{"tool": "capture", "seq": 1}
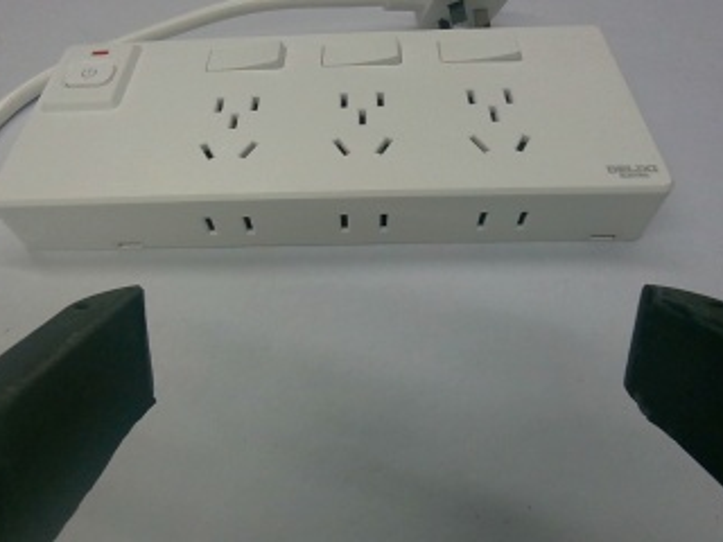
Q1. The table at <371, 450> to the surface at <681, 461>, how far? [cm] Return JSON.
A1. {"estimate_cm": 8}

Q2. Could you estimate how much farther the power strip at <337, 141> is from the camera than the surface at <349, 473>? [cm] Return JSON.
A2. {"estimate_cm": 3}

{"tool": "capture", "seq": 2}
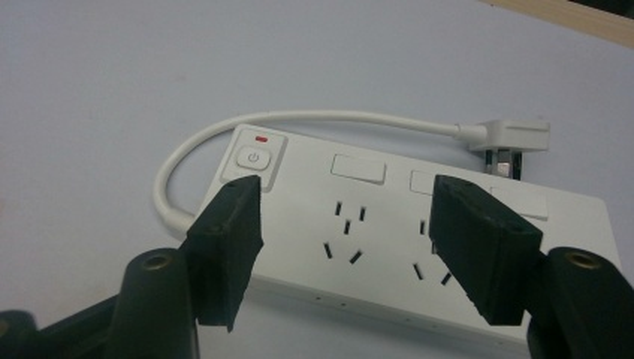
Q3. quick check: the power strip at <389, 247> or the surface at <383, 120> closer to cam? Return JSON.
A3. {"estimate": "power strip at <389, 247>"}

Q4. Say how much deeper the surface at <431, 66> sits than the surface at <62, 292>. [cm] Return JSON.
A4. {"estimate_cm": 10}

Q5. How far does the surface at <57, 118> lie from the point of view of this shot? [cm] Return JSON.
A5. {"estimate_cm": 23}

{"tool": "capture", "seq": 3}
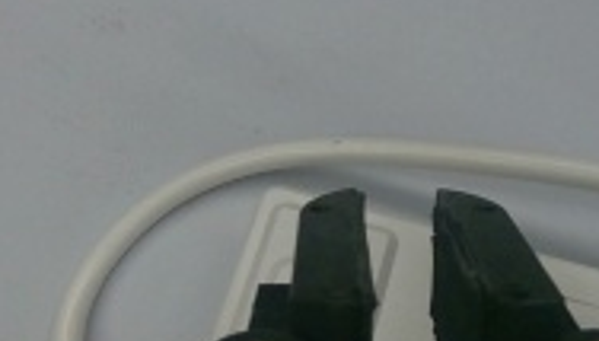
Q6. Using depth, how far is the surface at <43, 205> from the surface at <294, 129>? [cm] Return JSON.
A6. {"estimate_cm": 7}

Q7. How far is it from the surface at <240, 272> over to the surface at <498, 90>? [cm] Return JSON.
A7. {"estimate_cm": 10}

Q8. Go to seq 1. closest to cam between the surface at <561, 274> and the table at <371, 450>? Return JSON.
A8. {"estimate": "table at <371, 450>"}

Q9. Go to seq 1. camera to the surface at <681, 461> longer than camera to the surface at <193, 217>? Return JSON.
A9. {"estimate": false}

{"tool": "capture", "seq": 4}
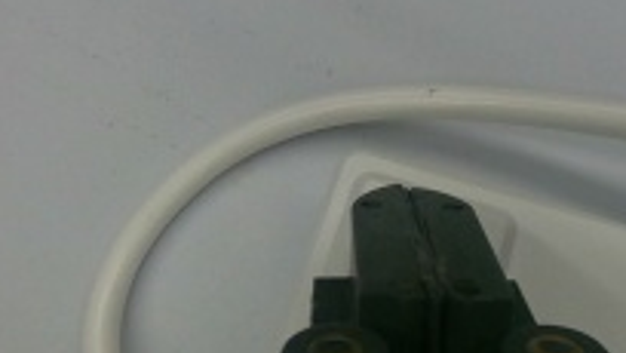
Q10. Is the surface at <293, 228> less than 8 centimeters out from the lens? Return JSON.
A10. {"estimate": false}

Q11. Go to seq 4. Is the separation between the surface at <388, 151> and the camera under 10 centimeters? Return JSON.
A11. {"estimate": false}

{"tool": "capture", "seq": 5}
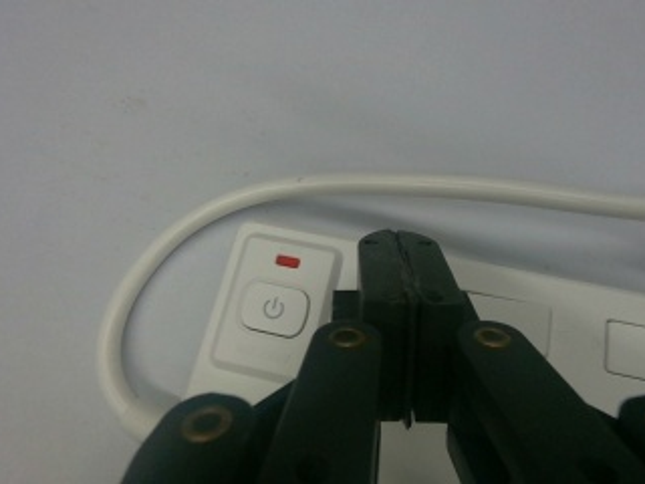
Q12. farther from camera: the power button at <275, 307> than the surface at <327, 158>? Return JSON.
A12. {"estimate": false}

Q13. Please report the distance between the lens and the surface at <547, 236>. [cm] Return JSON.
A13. {"estimate_cm": 14}

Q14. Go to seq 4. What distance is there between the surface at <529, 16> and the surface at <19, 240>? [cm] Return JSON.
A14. {"estimate_cm": 13}

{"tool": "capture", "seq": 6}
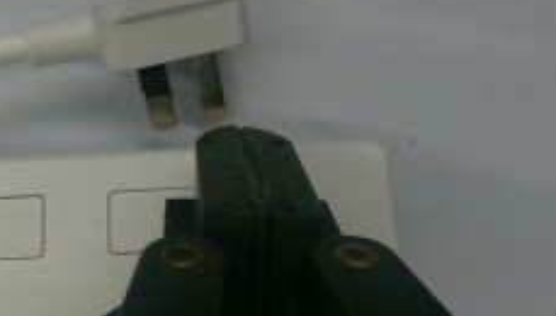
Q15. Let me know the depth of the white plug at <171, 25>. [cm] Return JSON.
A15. {"estimate_cm": 11}

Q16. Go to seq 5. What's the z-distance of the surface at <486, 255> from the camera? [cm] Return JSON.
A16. {"estimate_cm": 15}

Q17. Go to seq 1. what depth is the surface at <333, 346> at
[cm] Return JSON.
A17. {"estimate_cm": 15}

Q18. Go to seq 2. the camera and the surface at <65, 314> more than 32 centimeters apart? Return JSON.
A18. {"estimate": false}

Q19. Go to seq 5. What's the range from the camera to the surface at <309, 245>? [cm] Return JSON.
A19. {"estimate_cm": 13}

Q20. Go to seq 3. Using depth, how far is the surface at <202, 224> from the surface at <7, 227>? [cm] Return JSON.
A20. {"estimate_cm": 5}

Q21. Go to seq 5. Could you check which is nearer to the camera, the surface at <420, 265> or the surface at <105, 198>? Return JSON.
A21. {"estimate": "surface at <420, 265>"}

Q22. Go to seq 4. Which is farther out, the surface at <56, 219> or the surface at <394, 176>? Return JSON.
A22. {"estimate": "surface at <56, 219>"}

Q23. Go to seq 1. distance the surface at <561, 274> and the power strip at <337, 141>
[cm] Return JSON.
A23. {"estimate_cm": 8}

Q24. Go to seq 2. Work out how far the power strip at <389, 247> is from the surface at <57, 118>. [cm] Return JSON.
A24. {"estimate_cm": 24}

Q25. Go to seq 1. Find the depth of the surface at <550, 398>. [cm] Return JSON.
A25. {"estimate_cm": 14}

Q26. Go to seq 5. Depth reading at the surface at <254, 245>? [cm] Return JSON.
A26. {"estimate_cm": 13}

